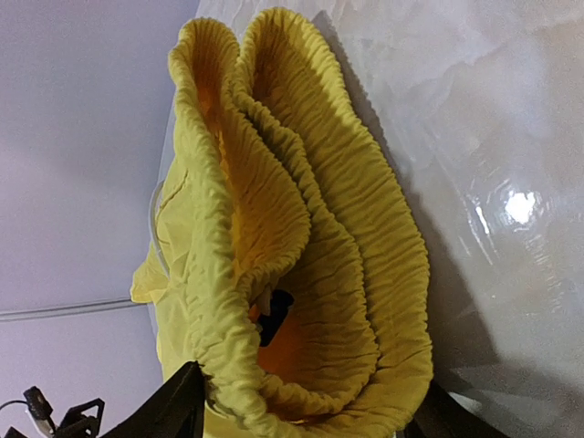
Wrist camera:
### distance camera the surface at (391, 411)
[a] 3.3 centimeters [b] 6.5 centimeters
[b] 6.5 centimeters

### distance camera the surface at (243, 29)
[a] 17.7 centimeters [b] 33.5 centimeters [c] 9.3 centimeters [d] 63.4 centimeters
[a] 17.7 centimeters

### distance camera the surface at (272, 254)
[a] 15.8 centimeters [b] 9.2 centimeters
[b] 9.2 centimeters

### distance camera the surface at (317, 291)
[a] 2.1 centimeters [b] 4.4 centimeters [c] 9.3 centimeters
[c] 9.3 centimeters

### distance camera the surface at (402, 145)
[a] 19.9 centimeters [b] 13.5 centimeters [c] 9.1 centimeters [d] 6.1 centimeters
[c] 9.1 centimeters

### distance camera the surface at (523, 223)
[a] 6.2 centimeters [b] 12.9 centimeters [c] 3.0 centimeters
[a] 6.2 centimeters

